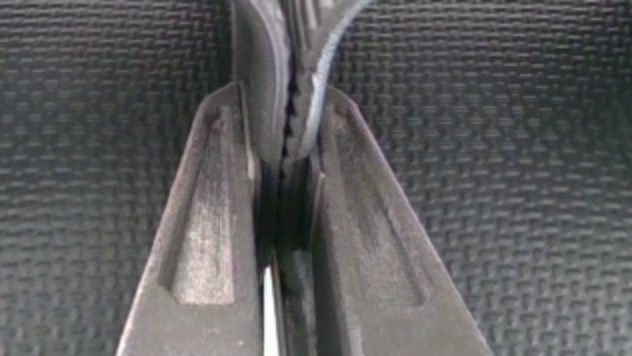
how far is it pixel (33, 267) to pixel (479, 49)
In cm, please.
12.1 centimeters.

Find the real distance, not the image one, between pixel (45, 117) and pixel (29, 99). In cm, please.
0.6 centimeters.

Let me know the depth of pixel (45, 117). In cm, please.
15.3 centimeters.

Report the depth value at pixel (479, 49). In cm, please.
17.2 centimeters.

